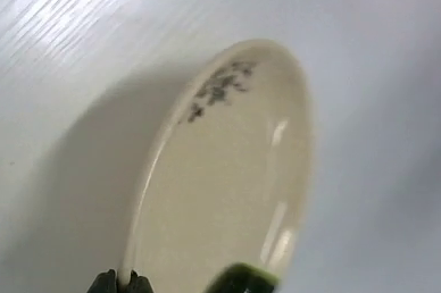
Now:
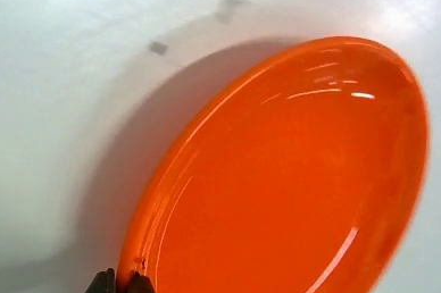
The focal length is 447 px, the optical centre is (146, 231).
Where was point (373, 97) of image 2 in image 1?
out of view
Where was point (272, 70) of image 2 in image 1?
out of view
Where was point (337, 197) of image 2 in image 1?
out of view
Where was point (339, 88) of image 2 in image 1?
out of view
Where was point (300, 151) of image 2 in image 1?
out of view
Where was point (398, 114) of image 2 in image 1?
out of view
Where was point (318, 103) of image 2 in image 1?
out of view
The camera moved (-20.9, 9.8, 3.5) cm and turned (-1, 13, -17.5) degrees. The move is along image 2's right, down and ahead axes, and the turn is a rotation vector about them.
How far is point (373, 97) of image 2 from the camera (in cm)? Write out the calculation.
Match in image 1: out of view, so can't triangulate
Estimated depth ≈ 16.0 cm
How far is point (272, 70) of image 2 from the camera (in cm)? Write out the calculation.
Match in image 1: out of view, so can't triangulate
Estimated depth ≈ 13.8 cm
